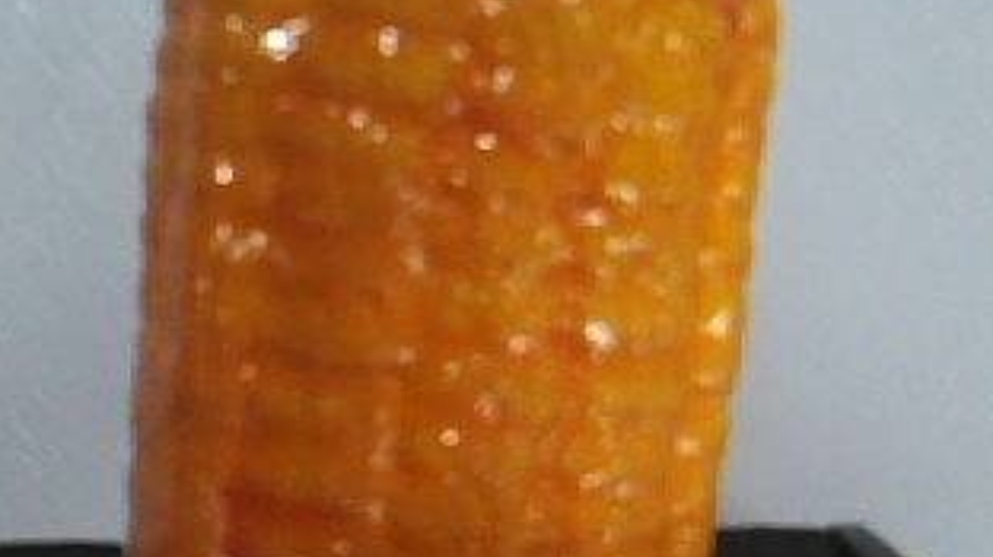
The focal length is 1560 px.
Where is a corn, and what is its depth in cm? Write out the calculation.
Pixel: (472, 20)
Opposite edges: (140, 368), (728, 399)
Size in the image = √((728 − 140)² + (399 − 368)²) = 589 px
Physical size ≈ 3.8 cm
Distance = focal length × physical size / size in the image = 1560 × 3.8 / 589 = 10.1 cm
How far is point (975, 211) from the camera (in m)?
0.201
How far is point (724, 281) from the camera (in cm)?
10.0
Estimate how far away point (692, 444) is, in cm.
9.9
